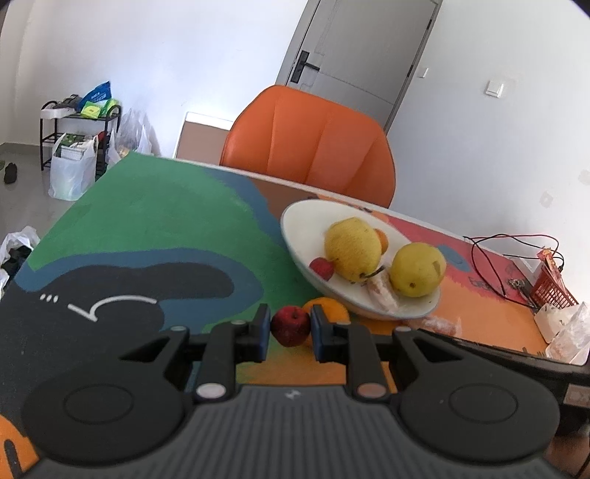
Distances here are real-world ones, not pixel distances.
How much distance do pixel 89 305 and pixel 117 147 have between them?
1669 mm

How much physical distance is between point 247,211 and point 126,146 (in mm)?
1553

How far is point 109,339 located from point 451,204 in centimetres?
138.5

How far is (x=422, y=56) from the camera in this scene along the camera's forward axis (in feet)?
4.73

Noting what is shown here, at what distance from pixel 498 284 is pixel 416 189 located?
42.18 inches

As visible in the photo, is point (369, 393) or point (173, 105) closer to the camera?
point (369, 393)

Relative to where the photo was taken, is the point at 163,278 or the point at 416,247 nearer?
the point at 163,278

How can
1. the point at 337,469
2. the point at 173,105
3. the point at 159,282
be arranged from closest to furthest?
1. the point at 337,469
2. the point at 159,282
3. the point at 173,105

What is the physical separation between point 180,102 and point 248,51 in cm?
55.2

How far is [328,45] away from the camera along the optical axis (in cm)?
140.7

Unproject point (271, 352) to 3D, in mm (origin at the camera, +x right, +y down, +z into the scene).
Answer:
(-16, 82, 199)

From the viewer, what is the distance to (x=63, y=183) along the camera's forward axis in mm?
1170

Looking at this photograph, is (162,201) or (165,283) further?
(162,201)

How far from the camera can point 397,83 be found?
1.60m

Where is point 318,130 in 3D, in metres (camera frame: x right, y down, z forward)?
(0.072, -0.315, 0.705)

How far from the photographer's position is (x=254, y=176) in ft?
1.52

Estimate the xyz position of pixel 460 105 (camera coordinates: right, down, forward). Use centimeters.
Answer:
(90.6, -75.5, 112.3)

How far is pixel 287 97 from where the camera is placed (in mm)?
652

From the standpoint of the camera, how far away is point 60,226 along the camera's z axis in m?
0.21

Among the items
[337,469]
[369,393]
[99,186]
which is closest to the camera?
[337,469]

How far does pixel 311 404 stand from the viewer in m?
0.06

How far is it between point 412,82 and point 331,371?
2032 mm

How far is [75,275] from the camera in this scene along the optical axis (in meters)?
0.18
